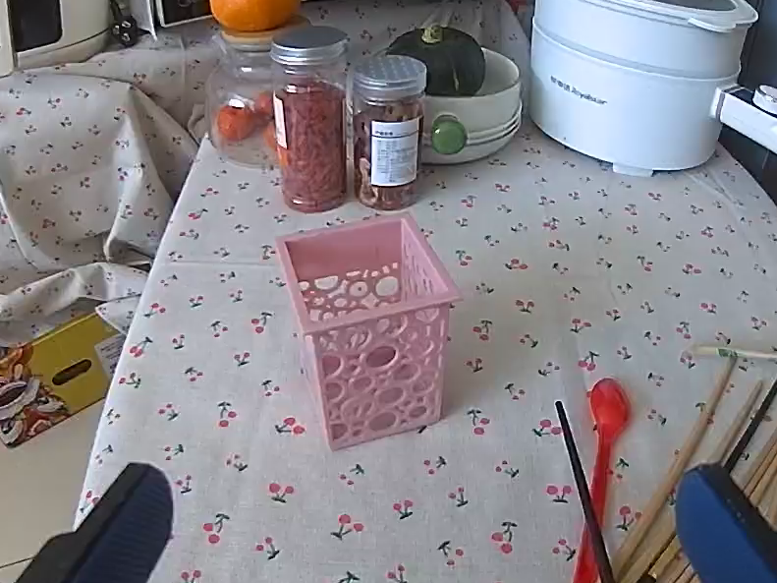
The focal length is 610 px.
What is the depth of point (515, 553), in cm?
28.7
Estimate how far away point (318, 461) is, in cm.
32.7
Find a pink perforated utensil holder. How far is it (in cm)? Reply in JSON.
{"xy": [370, 326], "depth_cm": 28.0}
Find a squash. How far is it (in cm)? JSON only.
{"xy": [459, 76], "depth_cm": 52.9}
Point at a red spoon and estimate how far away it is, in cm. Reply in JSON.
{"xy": [601, 469], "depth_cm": 32.5}
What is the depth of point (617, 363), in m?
0.39
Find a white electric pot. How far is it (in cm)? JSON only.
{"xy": [636, 66], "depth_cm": 48.8}
